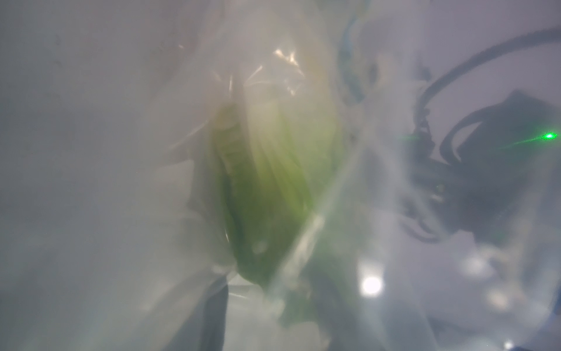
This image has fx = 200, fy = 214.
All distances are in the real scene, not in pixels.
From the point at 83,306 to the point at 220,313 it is 79 mm.
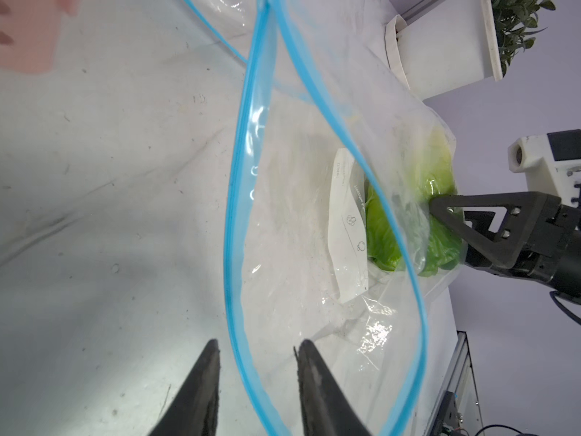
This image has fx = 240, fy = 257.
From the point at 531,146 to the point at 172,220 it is 362 mm.
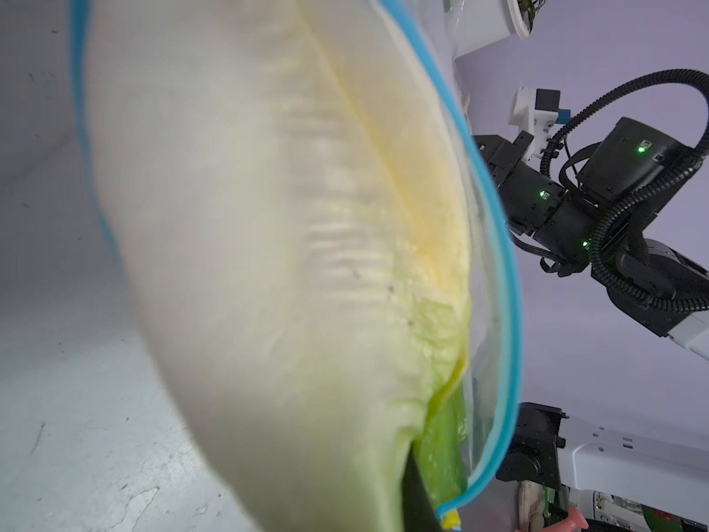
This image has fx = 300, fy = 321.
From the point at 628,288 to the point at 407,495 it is 315 mm.
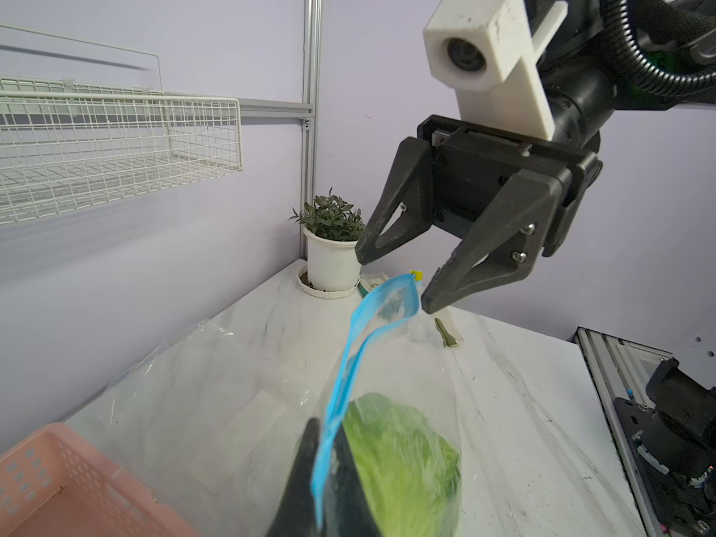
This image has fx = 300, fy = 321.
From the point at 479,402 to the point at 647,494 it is 207 mm.
